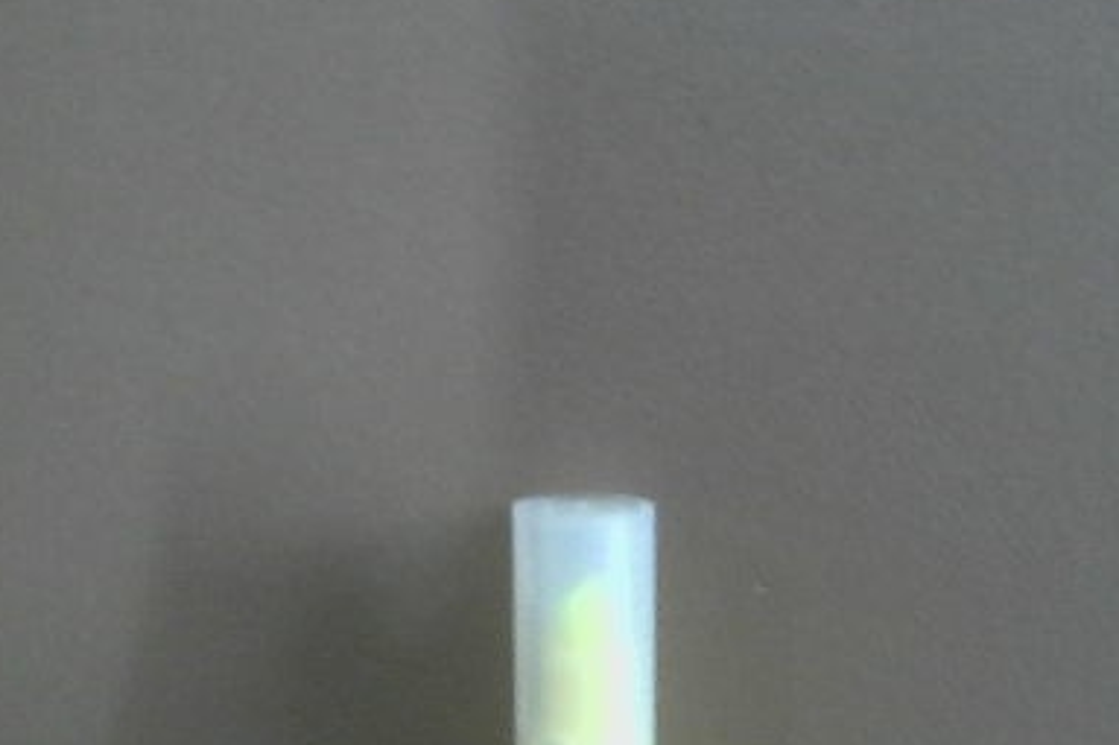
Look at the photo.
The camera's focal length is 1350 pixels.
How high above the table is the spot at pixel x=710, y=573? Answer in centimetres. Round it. around 0 cm
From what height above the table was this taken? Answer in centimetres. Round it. around 16 cm
